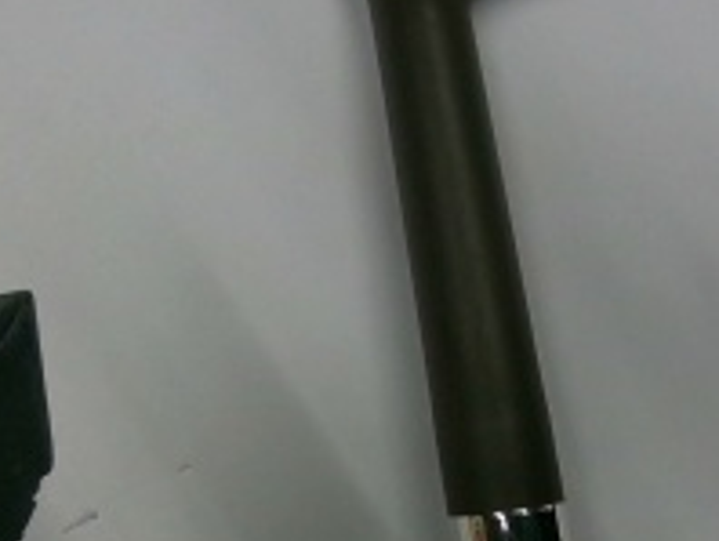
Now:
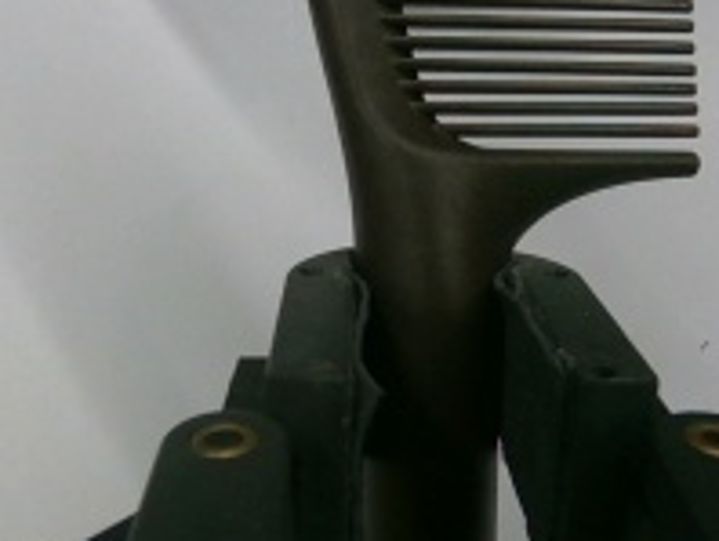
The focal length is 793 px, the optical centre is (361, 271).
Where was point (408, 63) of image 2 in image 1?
moved
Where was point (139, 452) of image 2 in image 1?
[189, 60]
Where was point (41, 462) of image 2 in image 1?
[78, 70]
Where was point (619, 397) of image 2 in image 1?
on the gripper
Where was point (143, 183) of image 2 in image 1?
out of view
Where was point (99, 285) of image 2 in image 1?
out of view
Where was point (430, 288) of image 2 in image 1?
moved
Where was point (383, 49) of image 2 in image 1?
moved
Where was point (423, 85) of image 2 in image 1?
moved
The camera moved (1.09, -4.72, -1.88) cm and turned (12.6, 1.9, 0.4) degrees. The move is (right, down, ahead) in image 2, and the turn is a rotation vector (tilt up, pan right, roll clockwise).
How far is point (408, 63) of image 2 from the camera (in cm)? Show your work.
In image 1: it moved, so can't triangulate
Estimated depth ≈ 8.9 cm
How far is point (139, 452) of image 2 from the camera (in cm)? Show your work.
In image 1: (189, 60)
Lens distortion: small
With the camera's turn undone = (189, 60) rotated by (-12.6, -1.9, -0.4) degrees = (166, 240)
Parallax in y = 240 − 452 = -212 px
Pixels from centre = 240 − 271 = -31 px
Depth = (focal length × move down − pixels from centre × move ahead) ÷ parallax = (793 × (-4.72) − (-31) × (-1.88)) ÷ (-212) = (-3742.96 − 58.28) ÷ (-212) = -3801.24 ÷ (-212) = 17.9 cm
